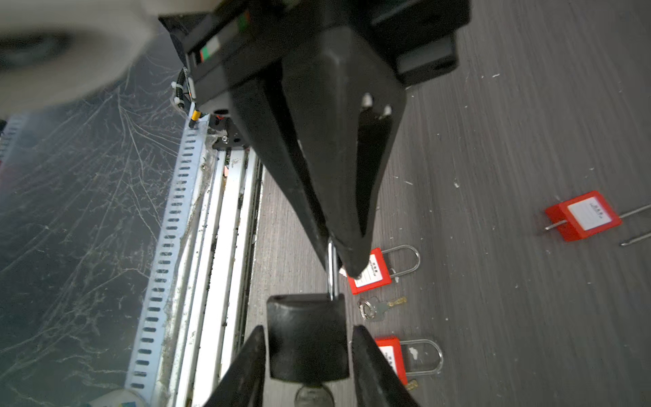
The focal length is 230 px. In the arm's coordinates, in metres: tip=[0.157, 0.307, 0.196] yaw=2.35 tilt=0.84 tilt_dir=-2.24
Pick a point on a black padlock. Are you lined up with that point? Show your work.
Black padlock: at (306, 338)
Spot straight below the gripper: (308, 335)
Error right in the image ≈ 0.000 m
Error up in the image ≈ 0.000 m
Image right, in the arm's axes = (cos(yaw), sin(yaw)) = (cos(2.35), sin(2.35)) = (-0.703, 0.711)
Image up, in the arm's axes = (-sin(yaw), cos(yaw)) = (-0.711, -0.703)
Move = error right · image right + error up · image up = 0.000 · (-0.703, 0.711) + 0.000 · (-0.711, -0.703) = (0.000, 0.000) m
Target = tip + move = (0.157, 0.307) + (0.000, 0.000) = (0.157, 0.307) m
Distance to move = √(0.000² + 0.000²) = 0.000 m
Lined up (within 0.02 m)? 0.000 < 0.02, so yes
